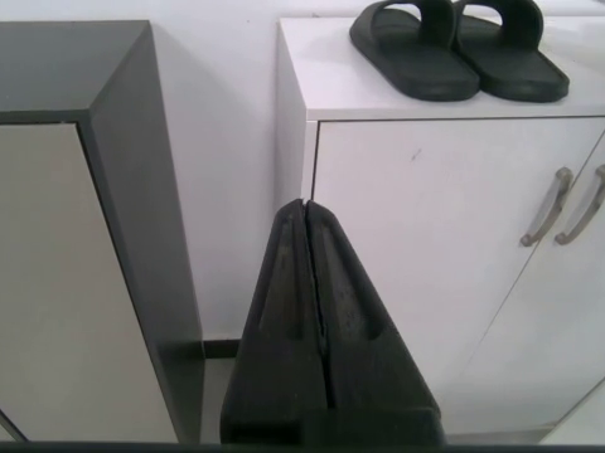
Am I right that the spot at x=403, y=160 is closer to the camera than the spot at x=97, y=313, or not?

Yes

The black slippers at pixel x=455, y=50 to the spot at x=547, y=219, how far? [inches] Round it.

Just about 8 inches.

